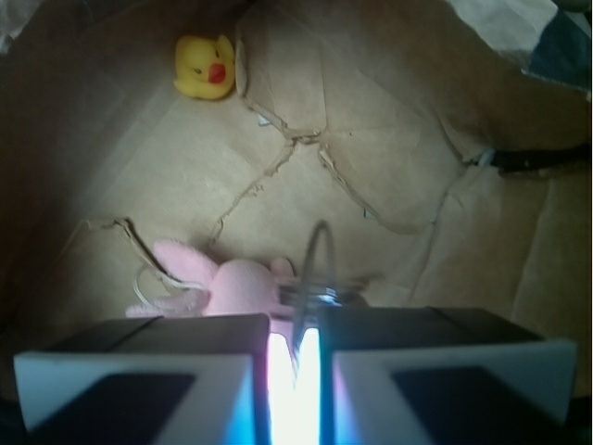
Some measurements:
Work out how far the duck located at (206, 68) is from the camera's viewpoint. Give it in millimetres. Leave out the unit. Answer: 146
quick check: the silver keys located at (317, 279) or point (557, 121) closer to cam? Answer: point (557, 121)
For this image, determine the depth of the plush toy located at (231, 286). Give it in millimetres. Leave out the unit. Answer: 134
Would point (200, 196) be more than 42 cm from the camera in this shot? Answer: No.
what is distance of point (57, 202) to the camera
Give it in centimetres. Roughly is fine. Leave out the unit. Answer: 16
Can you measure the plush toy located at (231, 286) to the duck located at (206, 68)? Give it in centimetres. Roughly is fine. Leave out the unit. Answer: 11
